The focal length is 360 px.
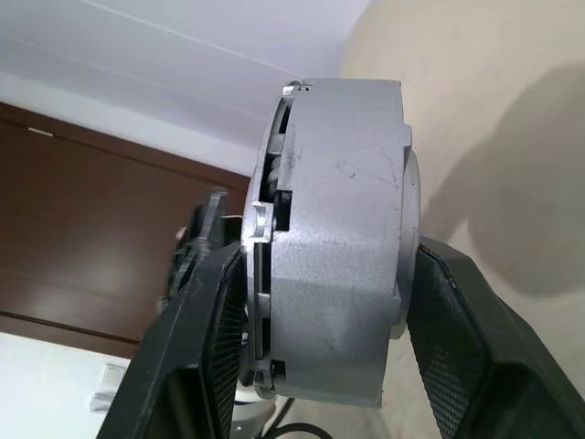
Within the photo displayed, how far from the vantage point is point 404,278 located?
85 millimetres

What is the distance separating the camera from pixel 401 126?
0.093 meters

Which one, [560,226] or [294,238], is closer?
[294,238]

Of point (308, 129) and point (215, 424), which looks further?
point (308, 129)

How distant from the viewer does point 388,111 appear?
0.097m

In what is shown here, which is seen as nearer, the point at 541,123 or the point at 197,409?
the point at 197,409

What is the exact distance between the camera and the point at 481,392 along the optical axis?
0.061m

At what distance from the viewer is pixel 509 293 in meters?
0.166

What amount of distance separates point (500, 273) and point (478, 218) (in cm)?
3.8

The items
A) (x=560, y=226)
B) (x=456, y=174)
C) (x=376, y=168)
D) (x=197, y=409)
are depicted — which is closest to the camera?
(x=197, y=409)

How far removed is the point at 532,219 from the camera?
166 mm

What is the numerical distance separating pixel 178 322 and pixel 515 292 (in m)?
0.158

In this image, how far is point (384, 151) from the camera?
8.8cm

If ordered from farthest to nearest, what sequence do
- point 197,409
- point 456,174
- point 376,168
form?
point 456,174
point 376,168
point 197,409

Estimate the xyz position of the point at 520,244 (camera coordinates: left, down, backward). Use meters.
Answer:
(-0.109, 0.012, -0.168)

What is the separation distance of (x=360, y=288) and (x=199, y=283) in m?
0.035

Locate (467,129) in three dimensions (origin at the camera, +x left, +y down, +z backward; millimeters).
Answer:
(-118, -59, -236)

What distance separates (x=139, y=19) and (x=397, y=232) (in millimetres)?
993

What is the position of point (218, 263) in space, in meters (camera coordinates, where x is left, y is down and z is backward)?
(0.016, 0.010, -0.080)

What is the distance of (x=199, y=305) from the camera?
2.68 inches

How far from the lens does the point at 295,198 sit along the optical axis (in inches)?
3.32

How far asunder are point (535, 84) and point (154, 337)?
219 millimetres

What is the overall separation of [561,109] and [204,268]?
0.600 feet
